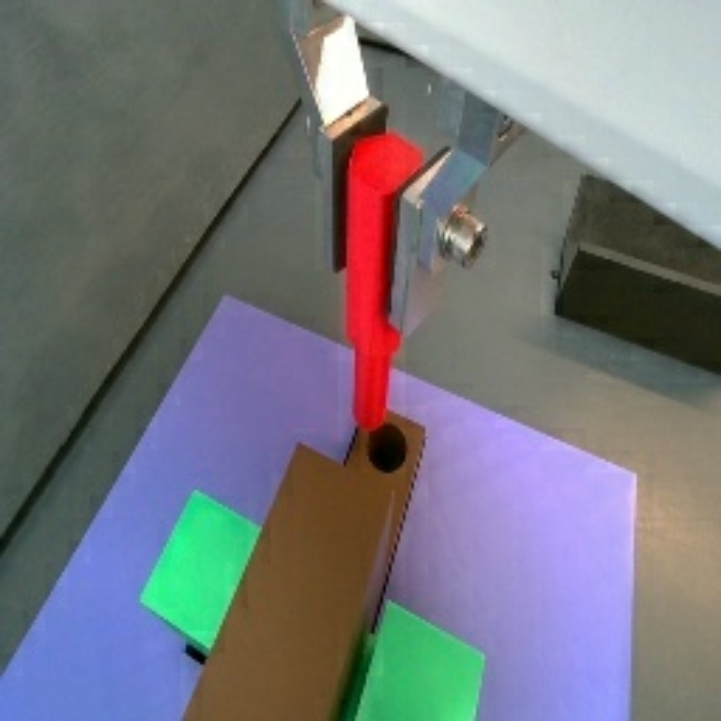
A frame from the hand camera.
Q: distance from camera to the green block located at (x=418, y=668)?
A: 0.124 m
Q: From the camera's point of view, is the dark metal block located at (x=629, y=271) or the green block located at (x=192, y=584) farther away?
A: The dark metal block
